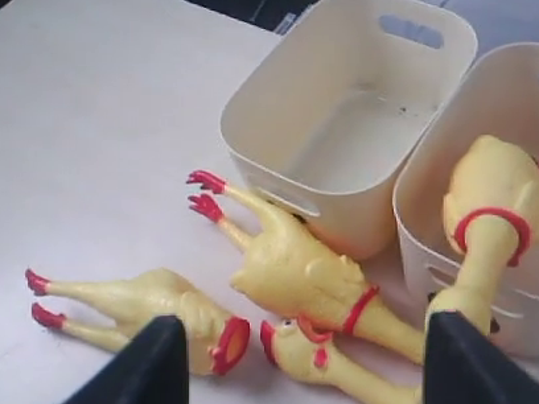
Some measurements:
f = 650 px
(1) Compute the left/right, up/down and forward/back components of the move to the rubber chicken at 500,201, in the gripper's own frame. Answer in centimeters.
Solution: 15.5 centimeters right; 11.5 centimeters down; 36.4 centimeters forward
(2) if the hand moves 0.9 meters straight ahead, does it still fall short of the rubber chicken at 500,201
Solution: nope
